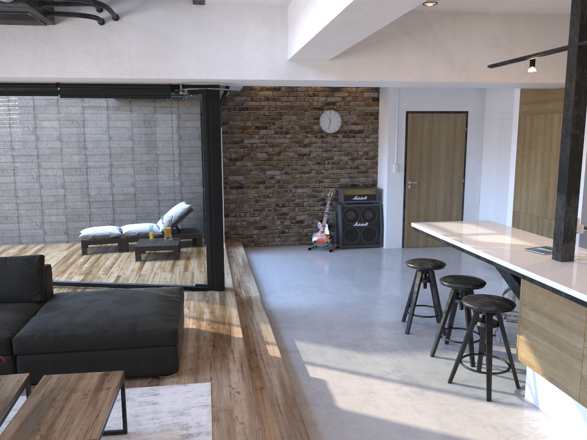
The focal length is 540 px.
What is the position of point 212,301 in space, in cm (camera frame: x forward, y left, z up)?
(514, 77, -78)

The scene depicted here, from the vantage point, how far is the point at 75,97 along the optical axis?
4.95 metres

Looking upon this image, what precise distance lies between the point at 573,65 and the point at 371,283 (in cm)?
359

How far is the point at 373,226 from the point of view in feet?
28.0

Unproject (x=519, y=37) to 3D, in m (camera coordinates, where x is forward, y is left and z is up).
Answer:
(5.07, -2.11, 1.70)

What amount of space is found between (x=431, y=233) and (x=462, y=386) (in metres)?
1.50

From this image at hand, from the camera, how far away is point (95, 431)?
222cm

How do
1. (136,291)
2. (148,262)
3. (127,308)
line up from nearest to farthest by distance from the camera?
(127,308)
(136,291)
(148,262)

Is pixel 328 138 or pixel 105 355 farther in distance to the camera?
pixel 328 138

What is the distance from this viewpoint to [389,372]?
4.06 m

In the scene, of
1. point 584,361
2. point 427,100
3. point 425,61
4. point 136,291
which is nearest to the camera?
point 584,361

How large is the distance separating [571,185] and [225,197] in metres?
5.65

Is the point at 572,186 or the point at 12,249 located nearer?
the point at 572,186

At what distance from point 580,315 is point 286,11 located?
3.33 meters

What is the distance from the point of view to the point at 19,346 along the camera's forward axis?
3309 mm

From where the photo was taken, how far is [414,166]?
836cm

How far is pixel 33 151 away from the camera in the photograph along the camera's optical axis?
557 cm

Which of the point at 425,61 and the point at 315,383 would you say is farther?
the point at 425,61

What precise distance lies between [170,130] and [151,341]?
2.55 meters

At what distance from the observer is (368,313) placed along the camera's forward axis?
5394 millimetres

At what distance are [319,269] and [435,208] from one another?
2.47m

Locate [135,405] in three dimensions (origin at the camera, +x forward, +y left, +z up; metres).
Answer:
(3.14, 0.92, -1.09)

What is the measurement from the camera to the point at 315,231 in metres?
8.45
